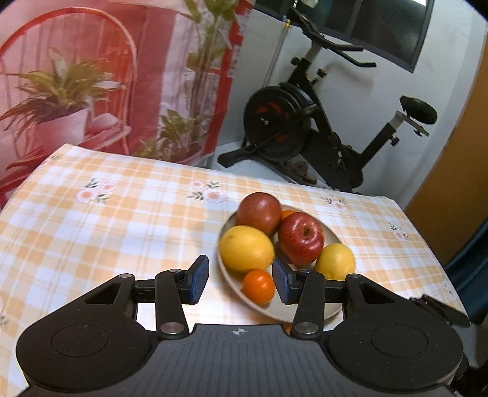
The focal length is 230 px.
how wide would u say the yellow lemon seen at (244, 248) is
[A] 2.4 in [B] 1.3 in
[A]
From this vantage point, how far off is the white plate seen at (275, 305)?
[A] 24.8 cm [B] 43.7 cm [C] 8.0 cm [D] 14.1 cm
[A]
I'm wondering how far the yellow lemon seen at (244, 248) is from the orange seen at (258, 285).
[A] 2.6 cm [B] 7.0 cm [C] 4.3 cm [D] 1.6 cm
[C]
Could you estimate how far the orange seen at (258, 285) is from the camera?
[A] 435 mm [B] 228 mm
[B]
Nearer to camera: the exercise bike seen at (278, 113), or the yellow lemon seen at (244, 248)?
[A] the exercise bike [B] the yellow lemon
[B]
